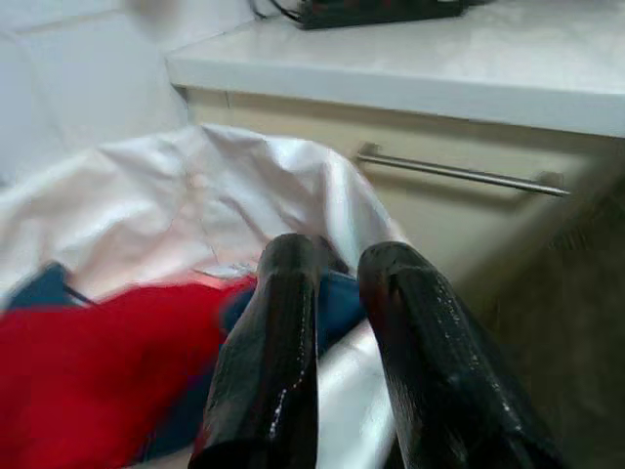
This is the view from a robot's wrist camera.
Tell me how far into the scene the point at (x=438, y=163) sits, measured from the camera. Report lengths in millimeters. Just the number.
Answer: 410
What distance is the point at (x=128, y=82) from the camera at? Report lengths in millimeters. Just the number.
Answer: 417
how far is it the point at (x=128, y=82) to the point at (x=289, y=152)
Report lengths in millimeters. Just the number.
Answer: 197
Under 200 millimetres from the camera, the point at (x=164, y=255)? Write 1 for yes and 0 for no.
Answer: 0
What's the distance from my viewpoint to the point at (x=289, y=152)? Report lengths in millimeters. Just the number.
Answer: 375
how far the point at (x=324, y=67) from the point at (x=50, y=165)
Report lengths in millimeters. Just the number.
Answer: 278
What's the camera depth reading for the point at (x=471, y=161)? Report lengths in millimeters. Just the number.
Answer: 394
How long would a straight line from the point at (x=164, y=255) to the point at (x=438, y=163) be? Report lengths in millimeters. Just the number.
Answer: 323
